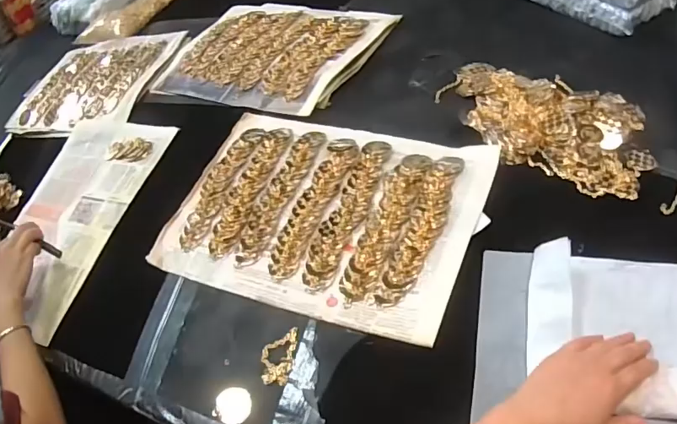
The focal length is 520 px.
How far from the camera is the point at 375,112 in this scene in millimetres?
738

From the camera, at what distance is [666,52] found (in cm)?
75.1

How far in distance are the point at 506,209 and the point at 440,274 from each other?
0.373 feet

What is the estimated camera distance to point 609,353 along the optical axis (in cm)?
41.7

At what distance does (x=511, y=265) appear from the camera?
1.751 ft

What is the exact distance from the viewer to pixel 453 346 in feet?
1.610

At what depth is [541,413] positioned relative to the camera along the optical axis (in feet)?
1.251

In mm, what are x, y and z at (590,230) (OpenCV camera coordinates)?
(287, 15, 547)

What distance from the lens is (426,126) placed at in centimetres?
69.6

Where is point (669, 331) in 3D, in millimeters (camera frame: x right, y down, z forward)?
(336, 114, 442)

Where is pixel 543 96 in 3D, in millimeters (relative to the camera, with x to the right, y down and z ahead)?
(271, -168, 670)

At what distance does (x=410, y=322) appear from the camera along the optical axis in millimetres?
513

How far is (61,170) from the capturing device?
0.849m
